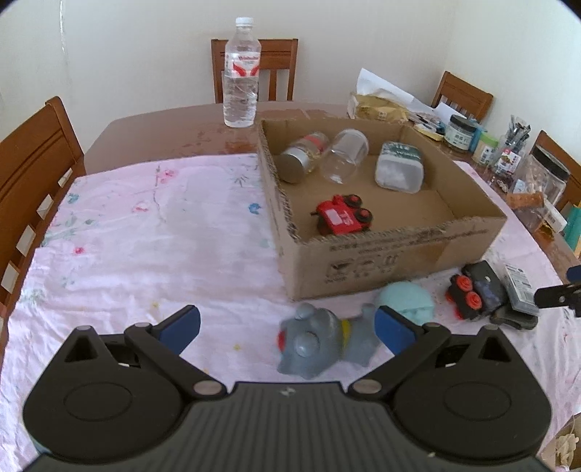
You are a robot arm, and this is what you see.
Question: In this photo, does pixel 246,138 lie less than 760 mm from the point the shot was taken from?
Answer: Yes

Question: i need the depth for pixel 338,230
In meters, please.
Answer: 0.242 m

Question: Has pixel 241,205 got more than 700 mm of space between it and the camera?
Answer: No

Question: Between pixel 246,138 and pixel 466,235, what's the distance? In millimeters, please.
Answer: 381 mm

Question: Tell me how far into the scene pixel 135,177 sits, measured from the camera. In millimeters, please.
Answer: 341 mm

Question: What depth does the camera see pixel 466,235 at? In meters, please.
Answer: 0.224 m

